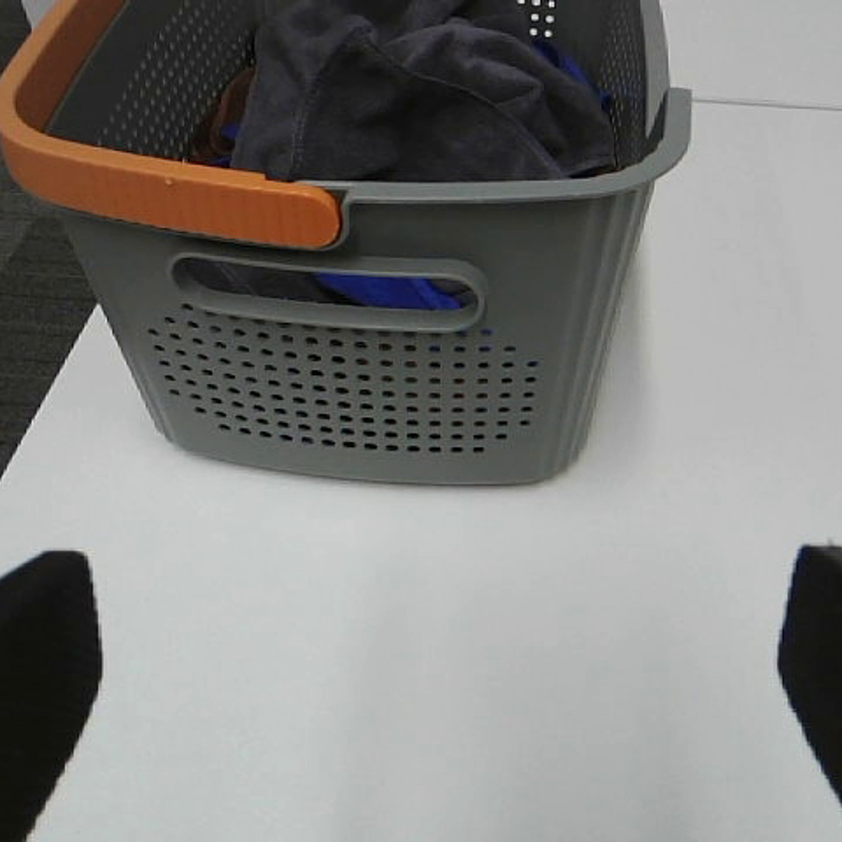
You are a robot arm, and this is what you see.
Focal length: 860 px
The lateral and vertical move bringing the gripper in line with the towel at pixel (409, 90) is 0.4 in left and 2.2 in up.
To line the gripper up with the orange handle at pixel (164, 185) in its own frame, it must move 1.2 in up.
Taken left-right from the claw, the orange handle at pixel (164, 185) is located 3.6 in left.
Relative to the gripper, the blue cloth at pixel (392, 290) is on the left.
The remaining forward travel before the fingers are even with the towel at pixel (409, 90) is 14.3 in.
